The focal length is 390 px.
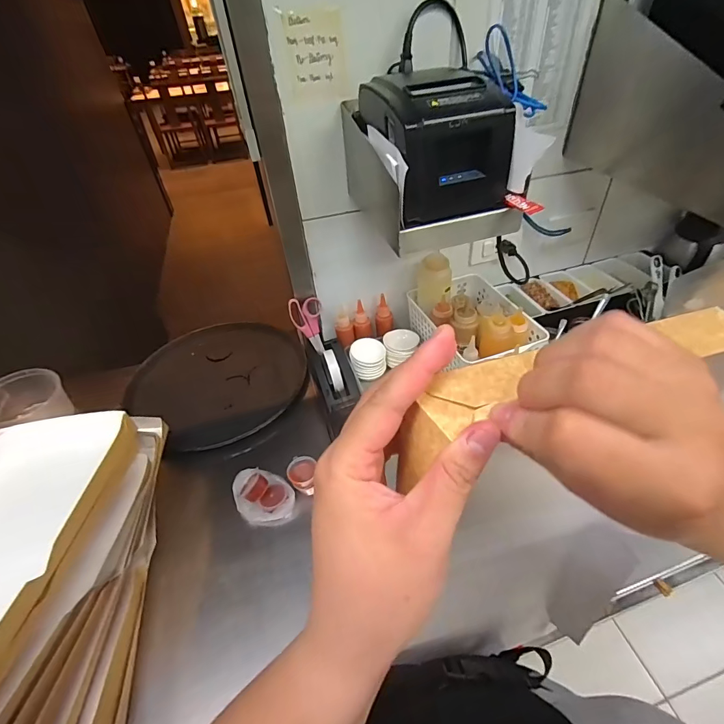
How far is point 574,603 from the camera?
1.599 ft

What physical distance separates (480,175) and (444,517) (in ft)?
1.474

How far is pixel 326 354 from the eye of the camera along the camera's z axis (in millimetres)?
739

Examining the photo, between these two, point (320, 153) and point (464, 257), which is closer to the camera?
point (320, 153)

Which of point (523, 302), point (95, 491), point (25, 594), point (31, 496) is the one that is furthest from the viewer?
point (523, 302)

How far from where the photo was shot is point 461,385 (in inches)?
7.42

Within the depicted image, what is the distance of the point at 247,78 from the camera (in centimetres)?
53.3

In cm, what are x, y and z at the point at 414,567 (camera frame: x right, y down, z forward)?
(2.1, 8.2, 15.2)

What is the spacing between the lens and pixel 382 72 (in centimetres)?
58.8

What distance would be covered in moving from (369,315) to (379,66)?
0.440 m

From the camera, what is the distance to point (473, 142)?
1.489 ft

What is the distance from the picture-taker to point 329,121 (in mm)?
608

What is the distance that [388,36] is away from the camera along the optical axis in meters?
0.564

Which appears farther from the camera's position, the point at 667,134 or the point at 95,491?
the point at 667,134

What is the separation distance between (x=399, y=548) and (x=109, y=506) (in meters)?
0.544

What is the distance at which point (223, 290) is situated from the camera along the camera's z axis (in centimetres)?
223.0

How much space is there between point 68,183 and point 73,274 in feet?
1.419

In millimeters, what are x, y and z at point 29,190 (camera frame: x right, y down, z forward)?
(-996, -514, 1192)

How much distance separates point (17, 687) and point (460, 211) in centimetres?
70.2

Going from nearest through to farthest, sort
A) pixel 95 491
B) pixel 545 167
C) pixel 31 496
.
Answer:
pixel 95 491, pixel 31 496, pixel 545 167

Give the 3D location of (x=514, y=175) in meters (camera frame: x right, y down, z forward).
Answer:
(0.197, -0.238, 0.493)

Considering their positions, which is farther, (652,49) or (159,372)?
(159,372)

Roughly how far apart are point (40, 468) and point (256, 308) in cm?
165.2
